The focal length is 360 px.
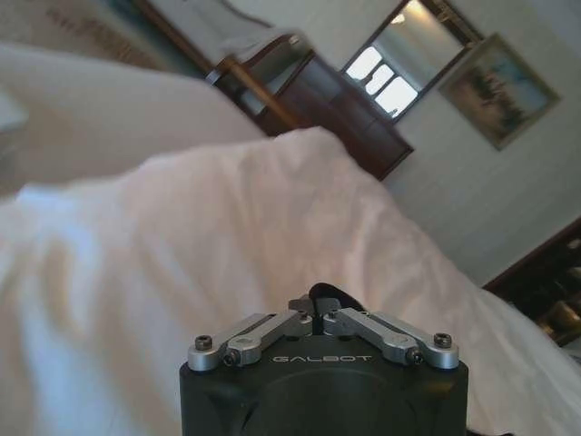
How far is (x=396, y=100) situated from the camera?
10.184 ft

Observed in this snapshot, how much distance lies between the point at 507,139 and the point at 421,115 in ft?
2.454

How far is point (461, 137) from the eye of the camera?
3.119 m

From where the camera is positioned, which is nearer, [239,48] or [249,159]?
[249,159]

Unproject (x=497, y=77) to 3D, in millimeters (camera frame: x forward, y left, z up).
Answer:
(2930, -1699, 1194)

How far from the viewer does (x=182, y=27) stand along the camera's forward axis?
8.567 feet

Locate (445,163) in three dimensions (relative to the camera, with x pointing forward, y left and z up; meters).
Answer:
(3.206, -1.385, 0.525)

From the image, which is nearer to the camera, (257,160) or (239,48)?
(257,160)

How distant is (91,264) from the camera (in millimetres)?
186

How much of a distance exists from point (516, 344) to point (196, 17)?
315.1 cm

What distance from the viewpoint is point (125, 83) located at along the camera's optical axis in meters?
0.877

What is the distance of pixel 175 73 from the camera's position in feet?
8.820

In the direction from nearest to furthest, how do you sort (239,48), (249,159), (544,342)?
1. (249,159)
2. (544,342)
3. (239,48)

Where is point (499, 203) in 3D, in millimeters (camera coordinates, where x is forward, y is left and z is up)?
(3212, -1883, 174)

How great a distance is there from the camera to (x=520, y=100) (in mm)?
2948

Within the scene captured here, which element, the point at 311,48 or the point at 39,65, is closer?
the point at 39,65

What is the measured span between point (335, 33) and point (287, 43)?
0.750 meters

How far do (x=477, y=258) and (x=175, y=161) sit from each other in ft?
11.825

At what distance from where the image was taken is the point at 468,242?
11.024ft

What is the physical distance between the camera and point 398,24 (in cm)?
292.6

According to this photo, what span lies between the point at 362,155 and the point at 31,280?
2.856 meters

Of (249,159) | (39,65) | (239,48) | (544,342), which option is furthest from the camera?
(239,48)

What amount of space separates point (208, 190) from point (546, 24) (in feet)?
11.627
